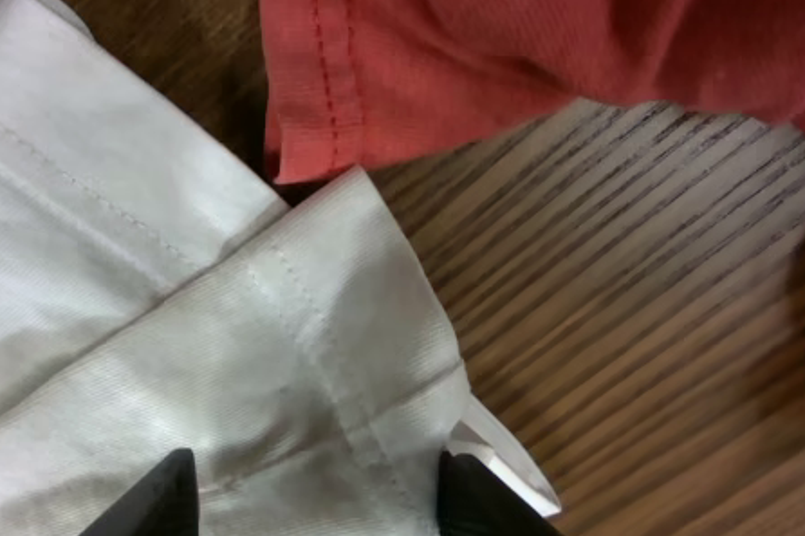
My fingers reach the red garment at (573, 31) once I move 31 mm right, 67 mm up and 10 mm forward.
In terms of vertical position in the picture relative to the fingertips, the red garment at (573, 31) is further up.
